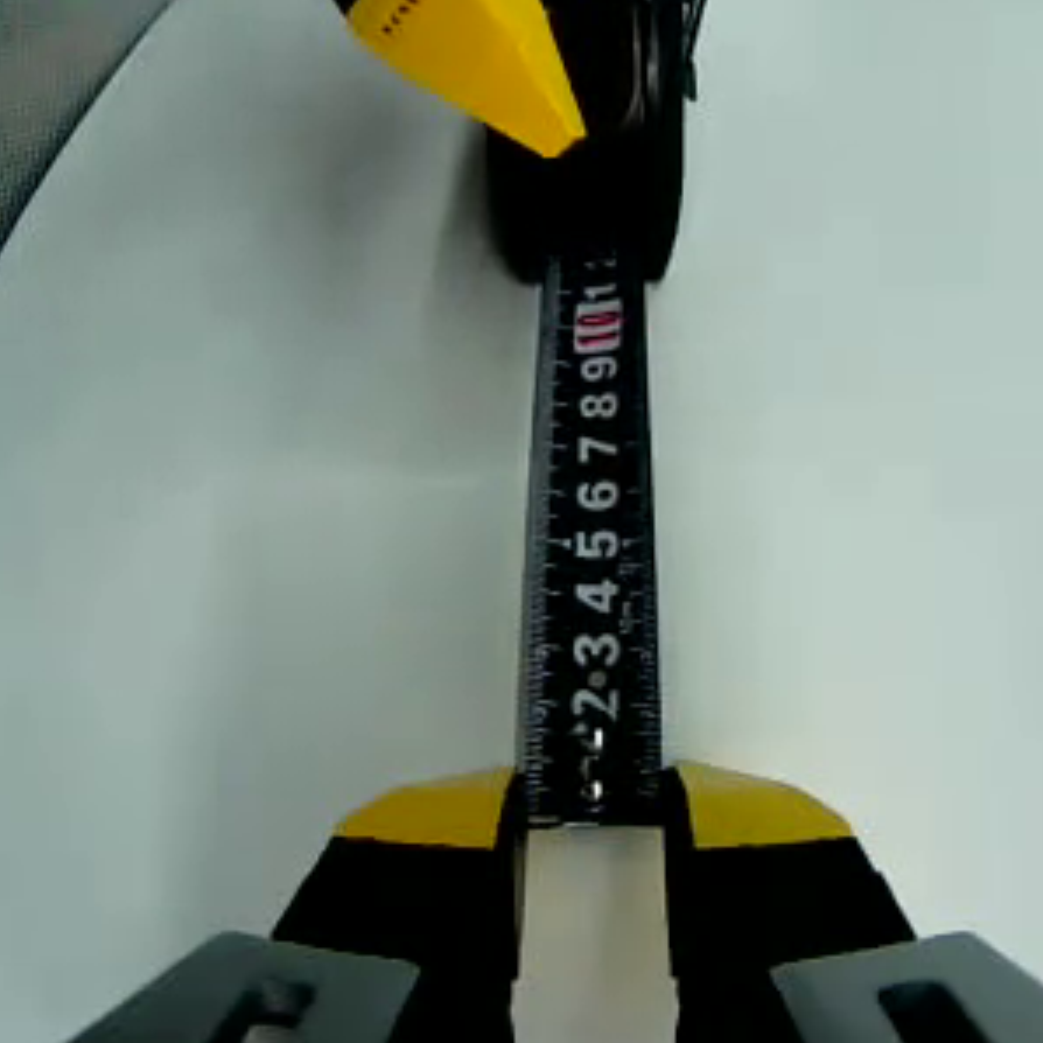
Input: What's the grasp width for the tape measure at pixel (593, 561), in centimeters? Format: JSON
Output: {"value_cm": 2.1}
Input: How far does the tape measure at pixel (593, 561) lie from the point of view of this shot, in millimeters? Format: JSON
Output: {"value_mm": 126}
